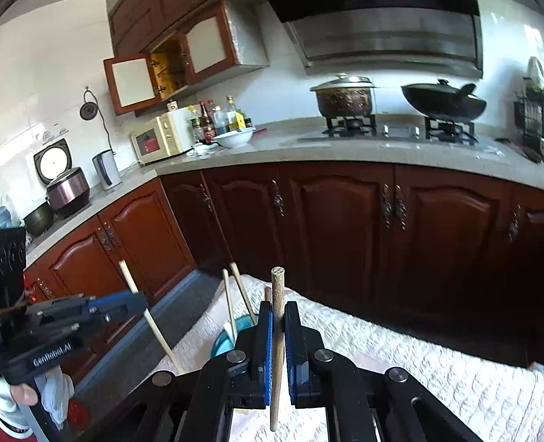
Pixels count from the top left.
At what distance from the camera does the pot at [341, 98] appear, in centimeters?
72.7 cm
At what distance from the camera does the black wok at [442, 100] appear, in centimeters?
52.3 cm
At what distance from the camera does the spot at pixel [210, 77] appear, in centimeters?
108.3 cm
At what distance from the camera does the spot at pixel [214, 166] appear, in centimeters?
95.9 cm
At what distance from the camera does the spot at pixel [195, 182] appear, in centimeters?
109.1 cm
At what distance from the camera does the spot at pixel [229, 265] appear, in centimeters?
130.7 cm
